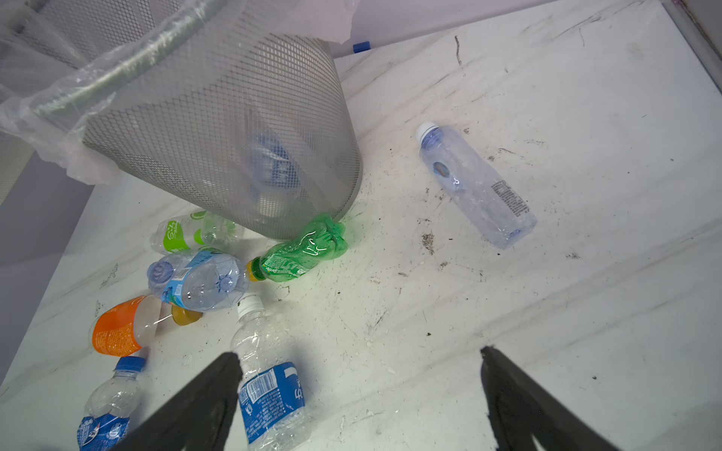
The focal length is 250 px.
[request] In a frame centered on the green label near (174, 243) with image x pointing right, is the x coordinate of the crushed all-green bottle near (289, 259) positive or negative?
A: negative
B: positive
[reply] B: positive
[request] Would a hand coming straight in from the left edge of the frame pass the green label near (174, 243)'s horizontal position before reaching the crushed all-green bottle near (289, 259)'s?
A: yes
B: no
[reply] A: yes
